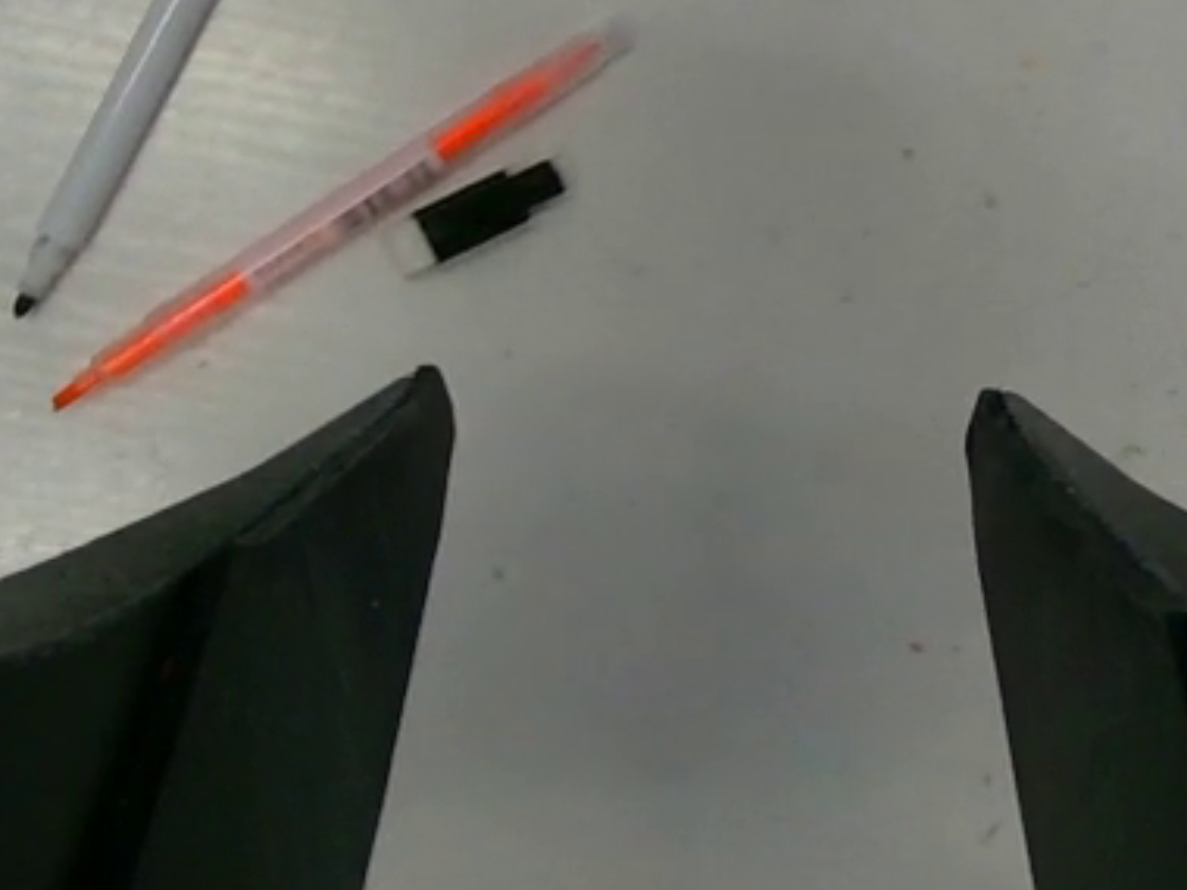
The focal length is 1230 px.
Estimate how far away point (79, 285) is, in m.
0.255
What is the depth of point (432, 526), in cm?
13.8
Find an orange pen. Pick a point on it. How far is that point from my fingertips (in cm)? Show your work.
Where the fingertips would meet: pixel (712, 413), depth ≈ 14.9 cm
Orange pen: pixel (407, 173), depth ≈ 27.2 cm
Forward = object depth - fingertip depth = 27.2 - 14.9 = 12.3 cm
Right of the fingertips ≈ -7.3 cm
Down from the fingertips ≈ -3.9 cm
Distance = √(forward² + right² + down²) = √(12.3² + (-7.3)² + (-3.9)²) = 14.8 cm
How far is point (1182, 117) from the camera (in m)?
0.337
